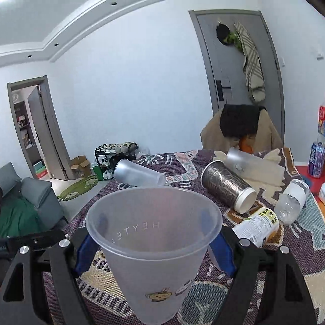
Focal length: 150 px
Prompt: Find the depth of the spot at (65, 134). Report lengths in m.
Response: ~2.473 m

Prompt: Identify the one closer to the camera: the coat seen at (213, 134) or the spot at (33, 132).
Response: the coat seen at (213, 134)

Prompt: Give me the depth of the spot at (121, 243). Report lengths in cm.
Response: ~10.8 cm

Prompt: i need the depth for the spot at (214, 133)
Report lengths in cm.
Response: ~105.0 cm

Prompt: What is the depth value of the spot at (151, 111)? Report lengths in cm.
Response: ~185.0 cm

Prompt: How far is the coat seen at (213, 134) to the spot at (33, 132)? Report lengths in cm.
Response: ~386.9 cm

